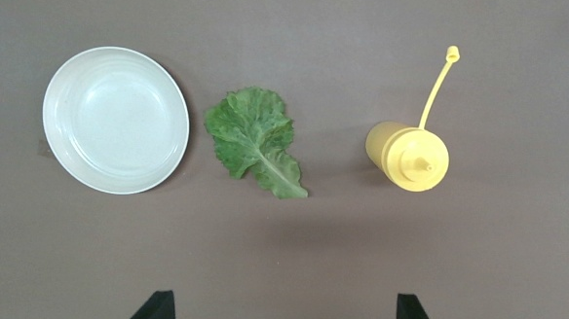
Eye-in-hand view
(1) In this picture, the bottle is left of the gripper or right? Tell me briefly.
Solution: Right, that's it.
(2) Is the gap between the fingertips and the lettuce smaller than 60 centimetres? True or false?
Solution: True
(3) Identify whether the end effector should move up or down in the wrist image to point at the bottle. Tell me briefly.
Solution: Up.
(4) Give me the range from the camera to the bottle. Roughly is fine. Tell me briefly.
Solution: Its depth is about 36 centimetres.
